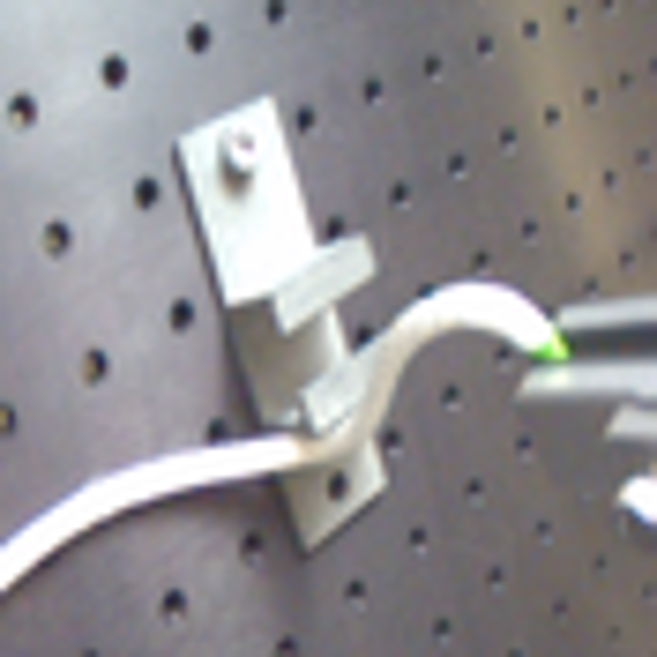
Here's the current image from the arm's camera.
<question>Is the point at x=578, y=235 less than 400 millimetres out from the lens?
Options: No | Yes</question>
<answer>Yes</answer>
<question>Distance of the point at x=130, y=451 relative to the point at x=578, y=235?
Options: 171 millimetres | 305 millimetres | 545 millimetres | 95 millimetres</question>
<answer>171 millimetres</answer>
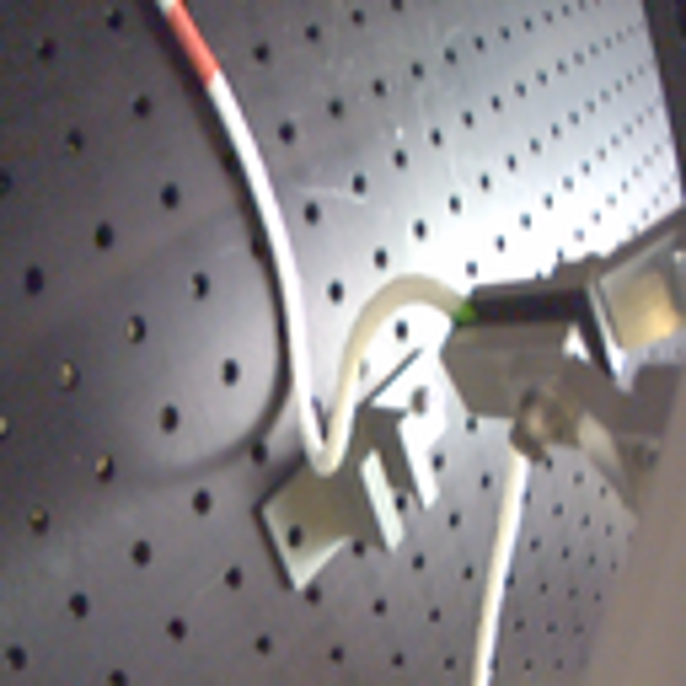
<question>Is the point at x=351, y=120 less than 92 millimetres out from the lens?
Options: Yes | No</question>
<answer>No</answer>
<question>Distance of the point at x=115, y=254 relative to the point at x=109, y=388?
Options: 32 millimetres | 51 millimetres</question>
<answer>32 millimetres</answer>
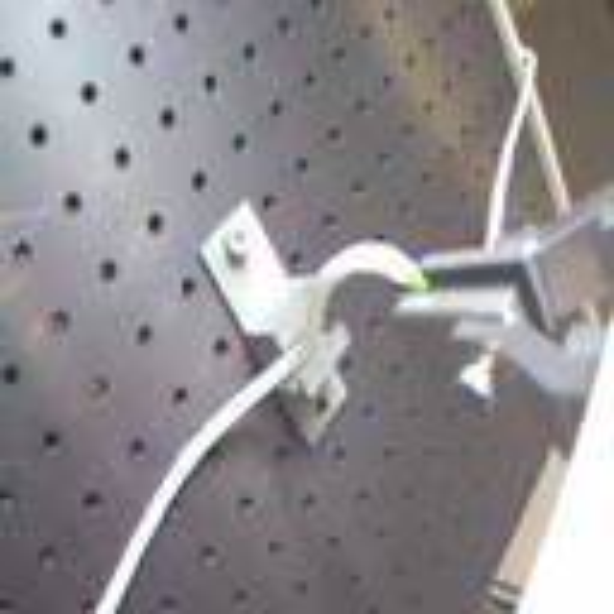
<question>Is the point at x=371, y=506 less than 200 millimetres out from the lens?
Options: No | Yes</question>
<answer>No</answer>
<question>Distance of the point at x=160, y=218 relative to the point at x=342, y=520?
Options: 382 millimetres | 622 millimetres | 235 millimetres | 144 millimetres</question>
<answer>144 millimetres</answer>
